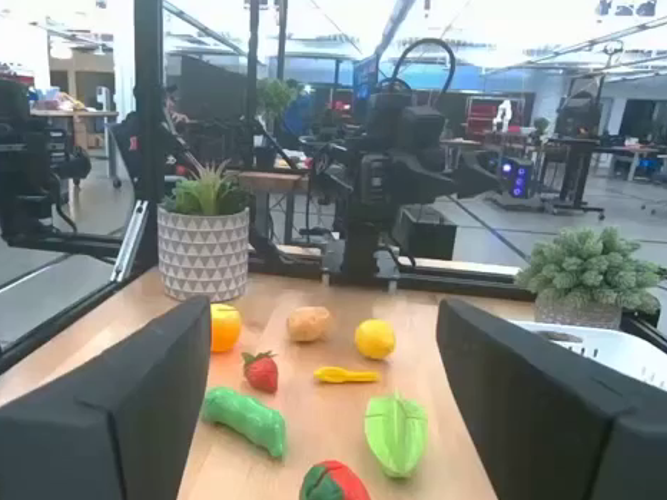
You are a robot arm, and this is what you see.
**Question:** If the gripper was sweeping rightward in the camera view to line up with the orange seen at (226, 317) and stopped now, which describes its error, stopped short or overshot?
[a] overshot
[b] stopped short
**Answer:** [a] overshot

**Question:** Project the centers of the orange seen at (226, 317) and the round fruit seen at (375, 340) onto the image's horizontal axis. Which end of the resulting interval, left or right, comes from the orange seen at (226, 317)?
[a] left
[b] right
**Answer:** [a] left

**Question:** Is the gripper's right side, from the camera's view, the side facing the round fruit seen at (375, 340)?
[a] yes
[b] no
**Answer:** [a] yes

